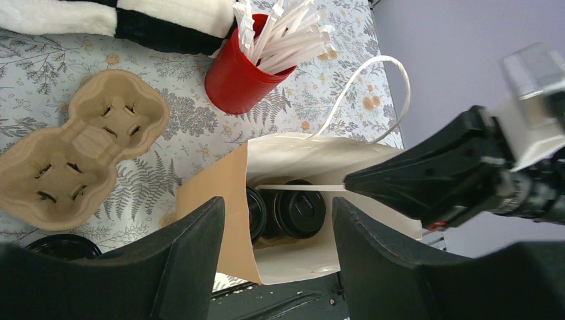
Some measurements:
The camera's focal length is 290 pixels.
Operator: Quick one: lateral offset from the jaws to the bag at (277, 158) in mm?
Robot: left 5 millimetres
Operator: What is the remaining forward travel for the fingers to reach the bag at (277, 158) in mm?
Robot: around 139 millimetres
